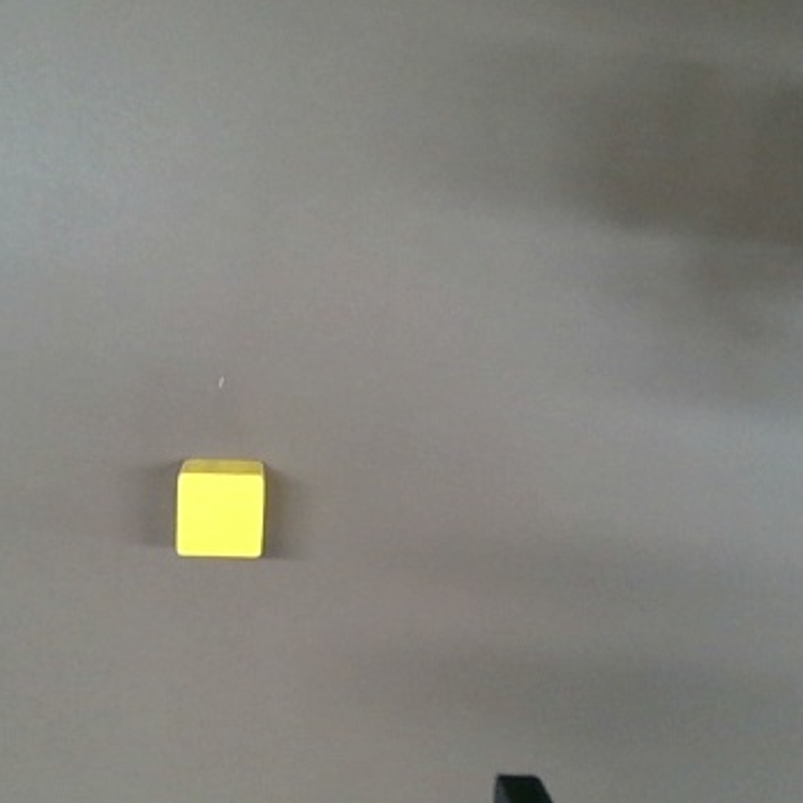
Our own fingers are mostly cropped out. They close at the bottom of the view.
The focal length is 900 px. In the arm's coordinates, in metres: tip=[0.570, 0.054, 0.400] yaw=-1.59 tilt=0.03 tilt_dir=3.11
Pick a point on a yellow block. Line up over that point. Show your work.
Yellow block: at (224, 492)
Spot straight below the gripper: (275, 473)
Gap right in the picture ≈ -0.029 m
Gap up in the picture ≈ -0.004 m
Picture right, in the arm's axes = (cos(yaw), sin(yaw)) = (cos(-1.59), sin(-1.59)) = (-0.019, -1.000)
Picture up, in the arm's axes = (-sin(yaw), cos(yaw)) = (1.000, -0.019)
Move = gap right × picture right + gap up × picture up = -0.029 × (-0.019, -1.000) + (-0.004) × (1.000, -0.019) = (-0.003, 0.029) m
Goal = tip + move = (0.570, 0.054) + (-0.003, 0.029) = (0.567, 0.083) m
Distance to move = √((-0.003)² + 0.029²) = 0.029 m
Lined up before moving (within 0.02 m)? 0.029 ≥ 0.02, so no
